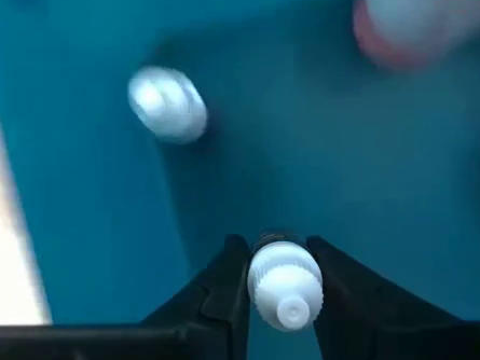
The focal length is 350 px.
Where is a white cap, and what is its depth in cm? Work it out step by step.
Position in the image: (286, 279)
Endpoints: (284, 241), (284, 331)
Size in the image = 331 - 241 = 90 px
Physical size: about 2.0 cm
Distance from the camera = focal length * physical size / size in the image = 350 * 2.0 / 90 = 7.8 cm
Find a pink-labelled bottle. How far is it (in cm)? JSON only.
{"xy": [412, 25], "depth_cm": 9.0}
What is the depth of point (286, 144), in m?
0.133
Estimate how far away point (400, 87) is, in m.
0.127
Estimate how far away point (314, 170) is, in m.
0.133
